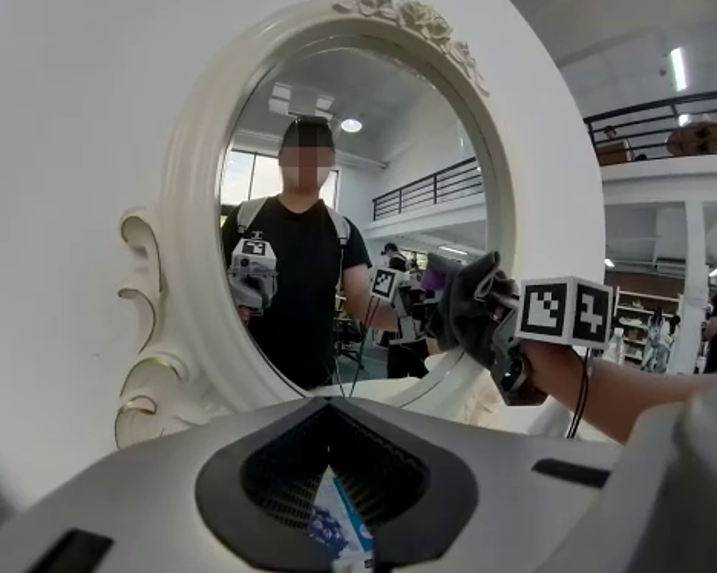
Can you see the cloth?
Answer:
yes
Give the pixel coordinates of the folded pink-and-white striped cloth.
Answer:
can't see any folded pink-and-white striped cloth
